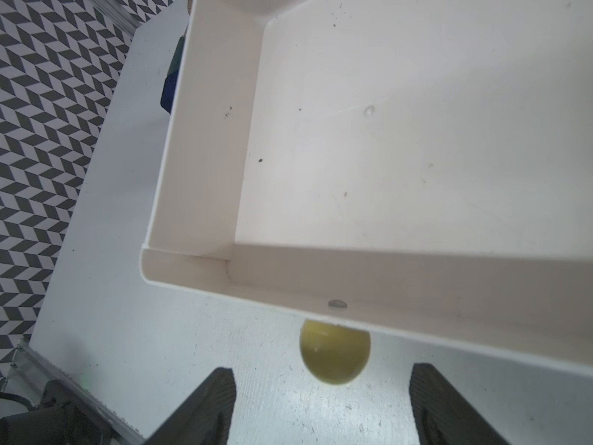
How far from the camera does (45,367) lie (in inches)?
15.61

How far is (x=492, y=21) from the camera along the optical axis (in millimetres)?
113

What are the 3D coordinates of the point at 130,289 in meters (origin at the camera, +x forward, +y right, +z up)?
(0.347, -0.227, -0.086)

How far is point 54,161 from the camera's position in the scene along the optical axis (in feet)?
1.753

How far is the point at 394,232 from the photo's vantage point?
0.382ft

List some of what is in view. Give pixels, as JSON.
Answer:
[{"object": "yellowish ball knob", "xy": [334, 353]}]

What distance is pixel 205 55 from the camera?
0.510 feet

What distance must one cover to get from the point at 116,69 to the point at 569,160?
0.809 meters

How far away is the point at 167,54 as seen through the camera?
0.500 m

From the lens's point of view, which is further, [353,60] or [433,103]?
[353,60]

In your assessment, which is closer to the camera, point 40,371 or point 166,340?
point 166,340

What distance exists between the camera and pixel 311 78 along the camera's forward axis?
15.9 cm

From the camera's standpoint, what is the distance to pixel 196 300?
275 mm

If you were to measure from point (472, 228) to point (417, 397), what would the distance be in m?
0.066

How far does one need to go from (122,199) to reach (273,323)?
14.32 inches

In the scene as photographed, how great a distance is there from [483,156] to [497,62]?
0.133ft

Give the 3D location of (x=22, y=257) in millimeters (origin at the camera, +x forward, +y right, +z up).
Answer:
(499, -526, -65)

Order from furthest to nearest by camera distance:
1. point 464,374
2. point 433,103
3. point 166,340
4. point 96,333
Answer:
point 96,333 > point 166,340 > point 464,374 > point 433,103
